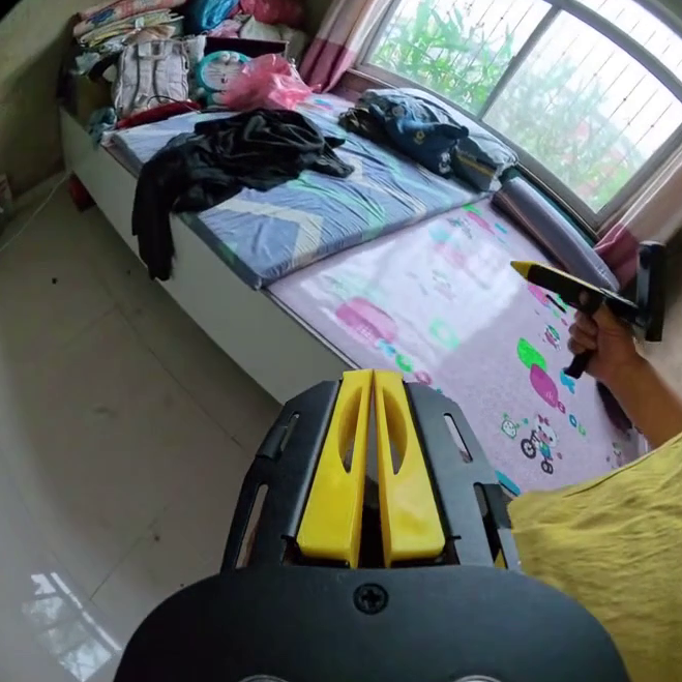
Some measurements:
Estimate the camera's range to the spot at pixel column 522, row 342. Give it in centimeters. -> about 87.5 cm
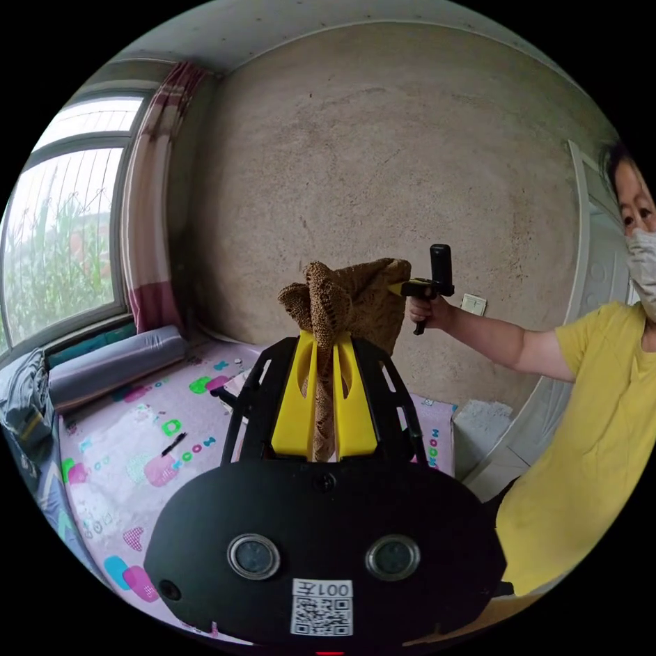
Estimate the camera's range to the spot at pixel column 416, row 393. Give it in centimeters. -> about 102.1 cm
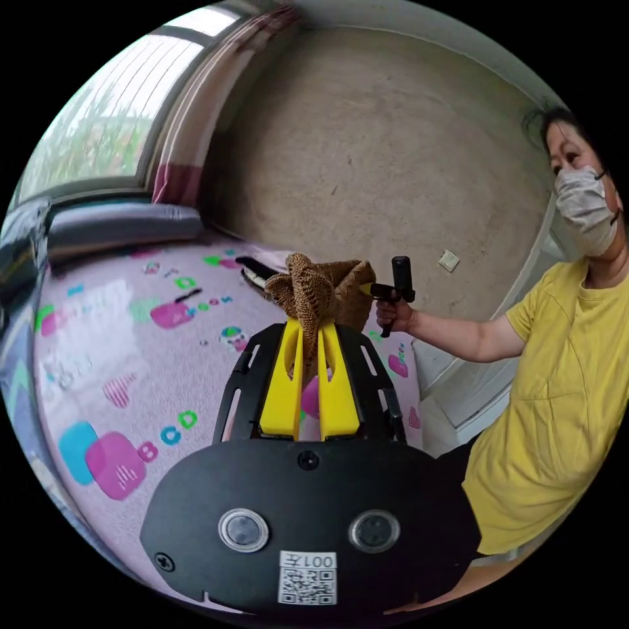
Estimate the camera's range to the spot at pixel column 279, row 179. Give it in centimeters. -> about 117.4 cm
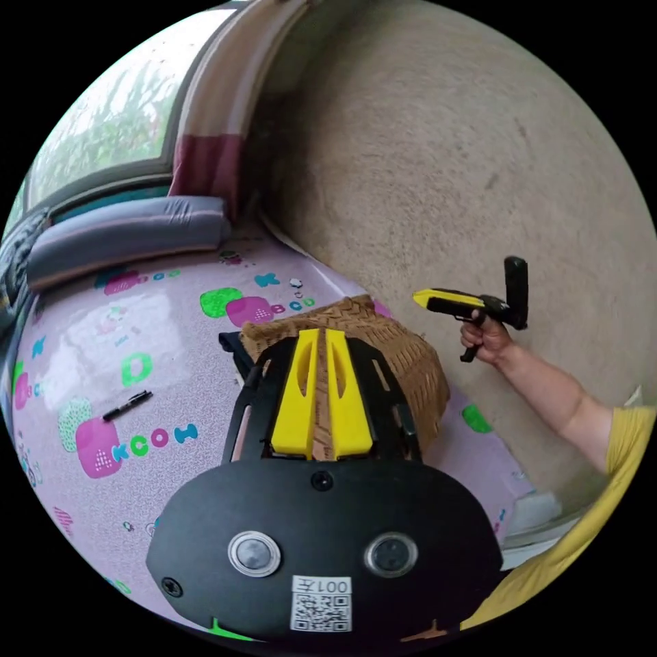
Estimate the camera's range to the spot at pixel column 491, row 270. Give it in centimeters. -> about 43.4 cm
